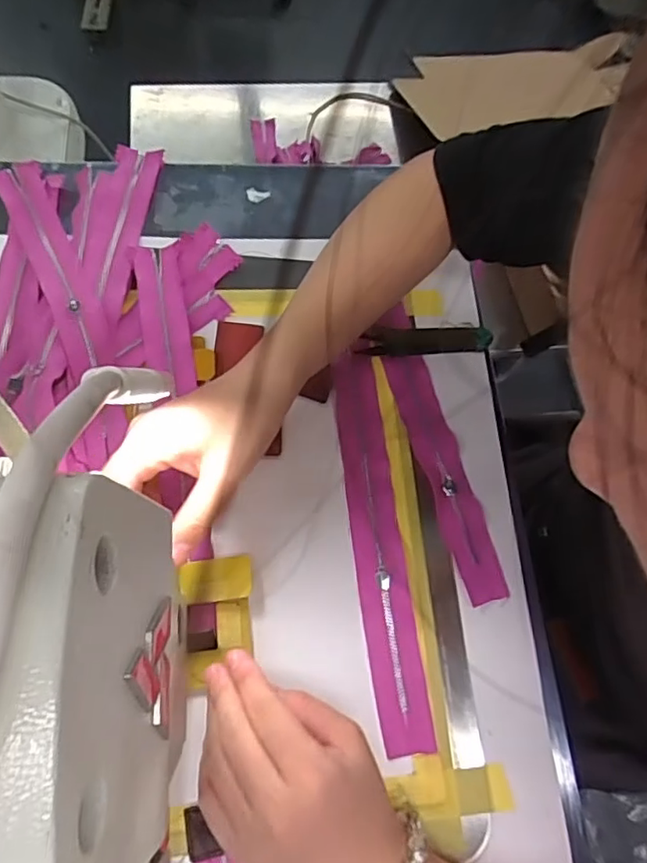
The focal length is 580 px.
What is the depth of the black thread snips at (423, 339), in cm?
44.2
